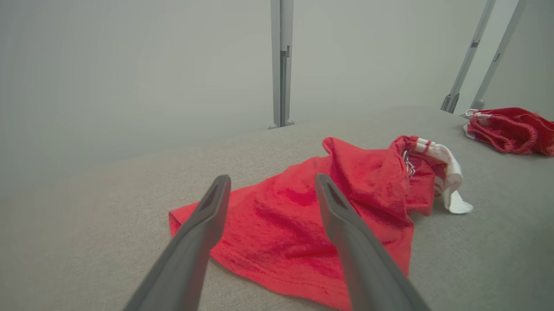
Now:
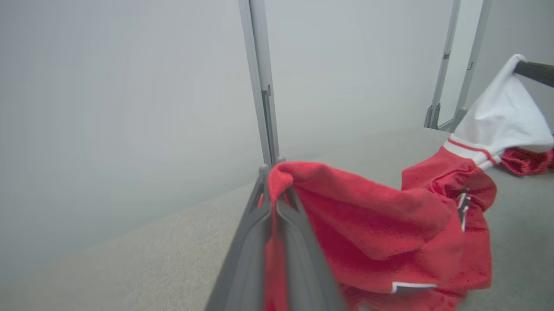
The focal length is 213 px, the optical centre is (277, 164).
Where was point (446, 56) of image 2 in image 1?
[474, 44]
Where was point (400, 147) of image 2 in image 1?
[400, 117]
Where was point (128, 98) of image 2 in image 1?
[158, 39]
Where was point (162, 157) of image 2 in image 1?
[182, 100]
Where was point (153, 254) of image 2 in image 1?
[171, 165]
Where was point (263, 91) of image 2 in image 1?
[282, 52]
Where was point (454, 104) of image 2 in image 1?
[473, 95]
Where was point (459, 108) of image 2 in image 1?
[477, 100]
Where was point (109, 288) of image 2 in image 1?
[134, 183]
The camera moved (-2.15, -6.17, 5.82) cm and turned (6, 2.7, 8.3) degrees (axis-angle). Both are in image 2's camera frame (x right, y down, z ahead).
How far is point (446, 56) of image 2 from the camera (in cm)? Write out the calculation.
Match in image 1: (474, 44)
Lens distortion: too large to triangulate
Estimated depth ≈ 101.7 cm
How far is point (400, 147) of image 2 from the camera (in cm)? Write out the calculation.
Match in image 1: (400, 117)
Lens distortion: small
Corrected for the turn = (400, 117) rotated by (-6, -2.7, -8.3) degrees = (379, 125)
Parallax in y = 125 − 147 = -22 px
Pixels from centre = 125 − 164 = -39 px
Depth = (focal length × move down − pixels from centre × move ahead) ÷ parallax = (213 × (-6.17) − (-39) × 5.82) ÷ (-22) = (-1314.21 − (-226.98)) ÷ (-22) = -1087.23 ÷ (-22) = 49.4 cm
